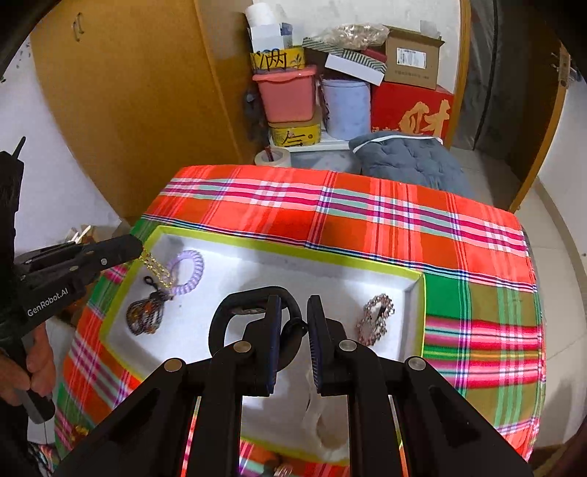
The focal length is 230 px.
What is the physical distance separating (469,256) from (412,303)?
0.106 metres

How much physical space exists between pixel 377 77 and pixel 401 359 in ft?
2.799

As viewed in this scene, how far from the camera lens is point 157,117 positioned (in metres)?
0.517

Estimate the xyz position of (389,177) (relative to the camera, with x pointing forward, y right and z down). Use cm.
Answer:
(58.2, 27.7, -19.6)

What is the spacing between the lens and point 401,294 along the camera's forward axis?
7.17 inches

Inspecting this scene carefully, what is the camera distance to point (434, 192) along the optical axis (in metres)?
0.253

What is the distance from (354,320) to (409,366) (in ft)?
0.392

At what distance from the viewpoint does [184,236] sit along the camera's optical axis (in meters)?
0.231

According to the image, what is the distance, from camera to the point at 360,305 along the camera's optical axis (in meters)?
0.185

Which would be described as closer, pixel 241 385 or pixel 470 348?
pixel 241 385

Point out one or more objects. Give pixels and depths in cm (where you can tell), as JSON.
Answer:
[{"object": "pink bin", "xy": [288, 93], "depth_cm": 66.4}, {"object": "plaid tablecloth", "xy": [367, 219], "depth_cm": 23.9}, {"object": "red box", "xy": [411, 109], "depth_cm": 74.1}, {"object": "black hairband", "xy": [253, 297], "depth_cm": 13.6}, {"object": "gold chain", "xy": [158, 265]}, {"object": "grey cushion", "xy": [407, 161], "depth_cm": 61.4}]

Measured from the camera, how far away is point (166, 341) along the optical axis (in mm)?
182

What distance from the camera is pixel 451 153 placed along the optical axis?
45.01 inches

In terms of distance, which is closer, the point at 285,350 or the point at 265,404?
the point at 285,350

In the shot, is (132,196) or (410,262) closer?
(410,262)

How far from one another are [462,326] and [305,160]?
867 mm

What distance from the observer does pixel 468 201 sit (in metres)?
0.235

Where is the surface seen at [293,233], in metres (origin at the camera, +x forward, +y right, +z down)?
(0.242, 0.002, -0.013)
